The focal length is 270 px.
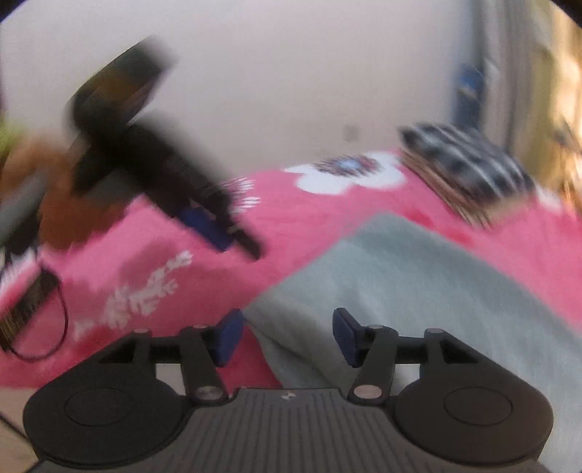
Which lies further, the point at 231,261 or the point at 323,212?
the point at 323,212

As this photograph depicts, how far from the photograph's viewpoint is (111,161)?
0.450 ft

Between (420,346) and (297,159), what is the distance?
1256 millimetres

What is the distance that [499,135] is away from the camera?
1014 mm

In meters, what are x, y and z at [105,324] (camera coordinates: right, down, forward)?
(-0.208, 0.085, 0.249)

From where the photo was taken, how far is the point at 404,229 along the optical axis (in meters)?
0.284

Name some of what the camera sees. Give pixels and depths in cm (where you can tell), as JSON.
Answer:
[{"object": "pale wall", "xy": [291, 91], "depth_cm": 103.4}, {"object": "dark strap", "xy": [36, 320]}]

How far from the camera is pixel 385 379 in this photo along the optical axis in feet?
0.201

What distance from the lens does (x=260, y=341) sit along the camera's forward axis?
21.7 centimetres

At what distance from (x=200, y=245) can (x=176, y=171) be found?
210 mm

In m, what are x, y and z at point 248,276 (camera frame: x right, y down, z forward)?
(-0.045, 0.030, 0.296)

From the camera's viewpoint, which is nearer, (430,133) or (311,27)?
(430,133)

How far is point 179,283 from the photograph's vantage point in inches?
11.57

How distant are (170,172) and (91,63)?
1159 millimetres

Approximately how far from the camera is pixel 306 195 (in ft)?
1.383

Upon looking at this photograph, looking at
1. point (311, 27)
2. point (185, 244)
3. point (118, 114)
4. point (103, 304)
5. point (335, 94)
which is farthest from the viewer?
point (335, 94)

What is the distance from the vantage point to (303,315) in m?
0.224

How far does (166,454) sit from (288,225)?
33.7 centimetres
